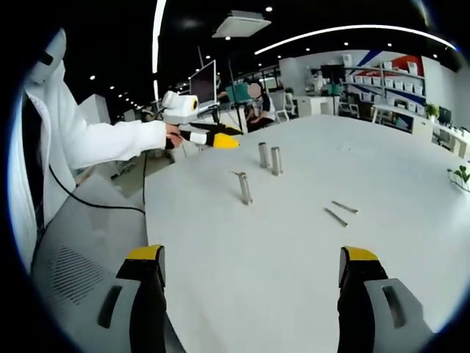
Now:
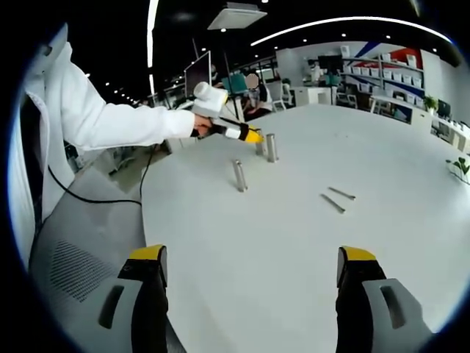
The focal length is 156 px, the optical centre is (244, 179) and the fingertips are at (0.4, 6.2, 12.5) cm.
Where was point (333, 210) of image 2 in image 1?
[336, 224]
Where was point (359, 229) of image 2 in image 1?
[360, 242]
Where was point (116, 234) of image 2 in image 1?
[118, 241]
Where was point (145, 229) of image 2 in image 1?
[148, 238]
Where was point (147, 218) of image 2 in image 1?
[151, 227]
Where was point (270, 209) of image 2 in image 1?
[274, 223]
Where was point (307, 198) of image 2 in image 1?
[310, 212]
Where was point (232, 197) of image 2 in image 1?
[236, 209]
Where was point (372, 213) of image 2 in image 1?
[373, 226]
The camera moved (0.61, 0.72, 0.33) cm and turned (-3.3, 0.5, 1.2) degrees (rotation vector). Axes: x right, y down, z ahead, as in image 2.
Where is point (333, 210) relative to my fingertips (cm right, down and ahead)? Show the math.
Same point in image 1: (336, 224)
Lens distortion: too large to triangulate
Estimated depth ≈ 20.4 cm
Right of the camera ≈ 13.5 cm
Down from the camera ≈ 4.6 cm
Offset = (right, down, depth) - fingertips = (13.5, 4.6, 20.4) - (0.4, 6.2, 12.5) = (13.1, -1.6, 7.9) cm
Between the fingers? no
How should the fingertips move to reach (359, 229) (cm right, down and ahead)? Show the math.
Same point in image 1: (360, 242)
Lens distortion: too large to triangulate
Estimated depth ≈ 16.2 cm
Right of the camera ≈ 15.8 cm
Down from the camera ≈ 6.9 cm
Offset = (right, down, depth) - fingertips = (15.8, 6.9, 16.2) - (0.4, 6.2, 12.5) = (15.4, 0.7, 3.7) cm
Between the fingers? no
